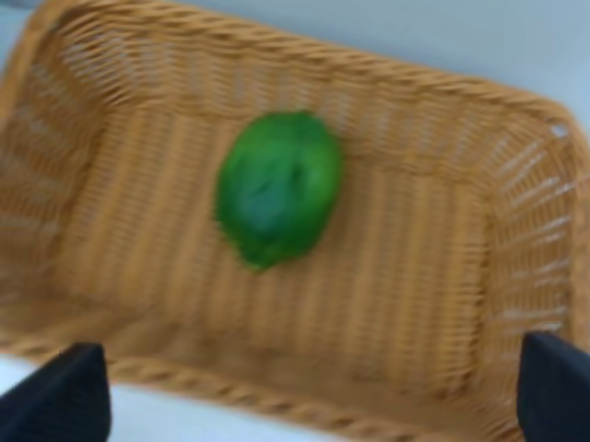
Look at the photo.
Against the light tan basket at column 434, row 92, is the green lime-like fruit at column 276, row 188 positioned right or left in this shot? left
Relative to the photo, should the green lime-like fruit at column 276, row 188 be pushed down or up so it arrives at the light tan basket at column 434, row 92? up
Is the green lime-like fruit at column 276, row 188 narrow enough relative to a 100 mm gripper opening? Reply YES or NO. YES.
